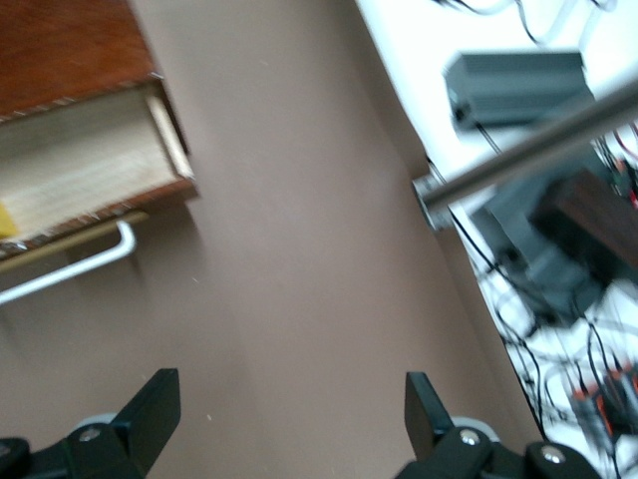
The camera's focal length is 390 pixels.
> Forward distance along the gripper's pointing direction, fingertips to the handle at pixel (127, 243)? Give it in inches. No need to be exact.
About 10 inches along the axis.
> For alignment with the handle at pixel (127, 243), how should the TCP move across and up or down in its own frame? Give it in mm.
The gripper should go 189 millimeters left and 29 millimeters up.
